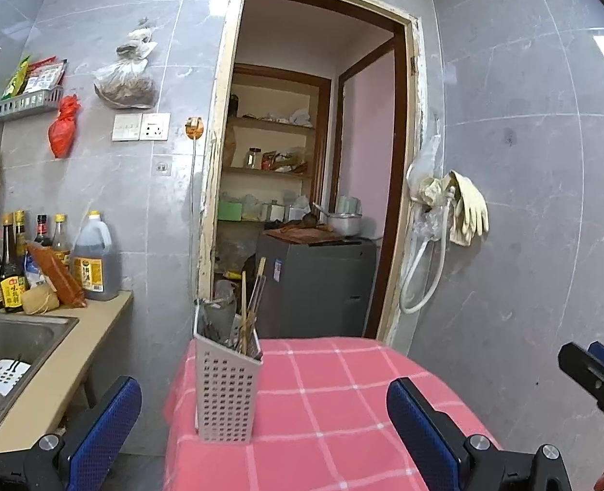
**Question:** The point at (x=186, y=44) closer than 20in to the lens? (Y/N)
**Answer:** N

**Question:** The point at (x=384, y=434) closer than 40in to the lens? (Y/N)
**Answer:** Y

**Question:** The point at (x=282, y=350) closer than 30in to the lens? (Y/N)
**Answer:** Y

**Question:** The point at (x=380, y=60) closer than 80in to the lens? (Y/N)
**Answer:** Y

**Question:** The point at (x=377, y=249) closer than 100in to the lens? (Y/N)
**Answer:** Y

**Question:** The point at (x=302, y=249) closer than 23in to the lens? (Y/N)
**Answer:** N

